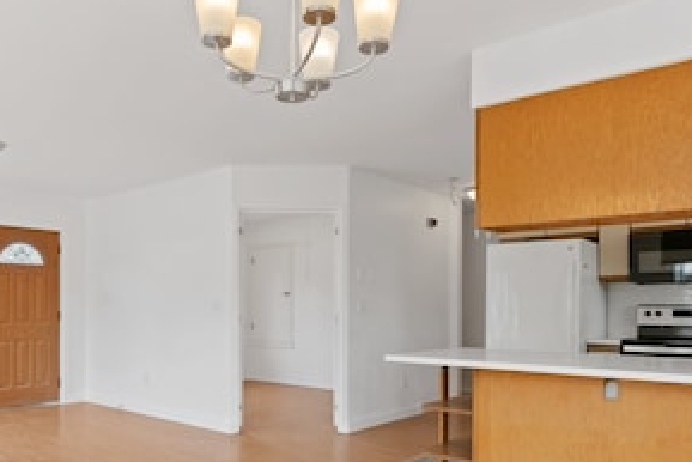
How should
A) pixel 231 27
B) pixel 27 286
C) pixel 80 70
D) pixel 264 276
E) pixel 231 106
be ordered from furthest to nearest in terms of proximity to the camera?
pixel 264 276, pixel 27 286, pixel 231 106, pixel 80 70, pixel 231 27

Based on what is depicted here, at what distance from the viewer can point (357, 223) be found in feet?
19.5

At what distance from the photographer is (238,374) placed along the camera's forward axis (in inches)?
217

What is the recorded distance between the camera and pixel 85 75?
340 centimetres

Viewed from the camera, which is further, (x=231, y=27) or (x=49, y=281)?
(x=49, y=281)

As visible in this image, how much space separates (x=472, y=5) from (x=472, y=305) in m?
5.66

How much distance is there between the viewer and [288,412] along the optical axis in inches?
254

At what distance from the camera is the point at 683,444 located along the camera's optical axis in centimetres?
269

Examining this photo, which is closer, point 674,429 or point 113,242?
point 674,429

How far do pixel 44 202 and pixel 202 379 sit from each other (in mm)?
2942

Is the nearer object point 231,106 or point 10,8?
point 10,8

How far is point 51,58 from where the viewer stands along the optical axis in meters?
3.16

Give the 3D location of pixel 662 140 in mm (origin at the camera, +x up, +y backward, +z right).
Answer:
(368, -2967, 1353)

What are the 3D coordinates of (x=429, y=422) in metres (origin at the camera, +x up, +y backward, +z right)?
(-1.97, -6.09, 0.80)

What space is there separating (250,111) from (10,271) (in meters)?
4.03

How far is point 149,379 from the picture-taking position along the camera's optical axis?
6.19m

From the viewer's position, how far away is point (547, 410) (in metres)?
3.02

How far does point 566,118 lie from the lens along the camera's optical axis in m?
3.20

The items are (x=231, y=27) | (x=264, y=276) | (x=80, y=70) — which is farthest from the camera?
(x=264, y=276)

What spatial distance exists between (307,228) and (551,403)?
5975 millimetres

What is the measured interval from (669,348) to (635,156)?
167cm

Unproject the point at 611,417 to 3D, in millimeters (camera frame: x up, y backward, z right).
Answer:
(-874, -2861, 1179)

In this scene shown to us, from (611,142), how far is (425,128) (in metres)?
1.87
